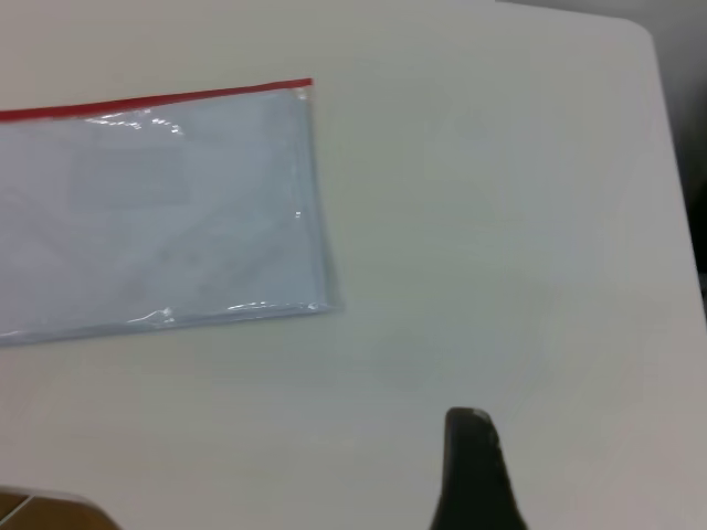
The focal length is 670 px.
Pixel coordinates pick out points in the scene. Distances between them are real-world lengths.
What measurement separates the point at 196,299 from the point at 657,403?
1.100 ft

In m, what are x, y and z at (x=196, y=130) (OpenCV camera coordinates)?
(-0.129, -0.120, 0.576)

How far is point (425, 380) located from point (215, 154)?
258 mm

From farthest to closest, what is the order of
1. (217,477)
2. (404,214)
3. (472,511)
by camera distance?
(404,214) → (217,477) → (472,511)

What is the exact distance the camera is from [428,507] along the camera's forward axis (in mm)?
428

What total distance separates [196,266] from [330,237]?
10.6cm

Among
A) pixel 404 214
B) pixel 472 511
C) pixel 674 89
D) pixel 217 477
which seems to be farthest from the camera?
pixel 674 89

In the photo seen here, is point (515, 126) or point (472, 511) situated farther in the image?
point (515, 126)

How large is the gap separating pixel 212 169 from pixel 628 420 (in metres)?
0.37

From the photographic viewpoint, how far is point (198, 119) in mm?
583

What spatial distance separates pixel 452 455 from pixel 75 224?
0.48 metres

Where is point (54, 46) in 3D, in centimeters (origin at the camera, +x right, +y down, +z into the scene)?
(-26.6, -20.4, 61.7)

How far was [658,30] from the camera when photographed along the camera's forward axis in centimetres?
68.8

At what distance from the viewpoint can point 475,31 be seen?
65.8 centimetres

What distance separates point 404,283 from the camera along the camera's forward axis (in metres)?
0.51

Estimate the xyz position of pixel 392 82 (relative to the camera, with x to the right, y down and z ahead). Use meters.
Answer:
(0.041, -0.173, 0.618)

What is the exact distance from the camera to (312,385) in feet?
1.52

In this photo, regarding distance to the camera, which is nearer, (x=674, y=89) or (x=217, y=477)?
(x=217, y=477)

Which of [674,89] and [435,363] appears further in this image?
[674,89]

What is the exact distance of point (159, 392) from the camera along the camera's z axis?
0.46m

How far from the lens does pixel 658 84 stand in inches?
24.96

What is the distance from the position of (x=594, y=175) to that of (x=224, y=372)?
0.35m

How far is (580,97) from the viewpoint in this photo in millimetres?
619
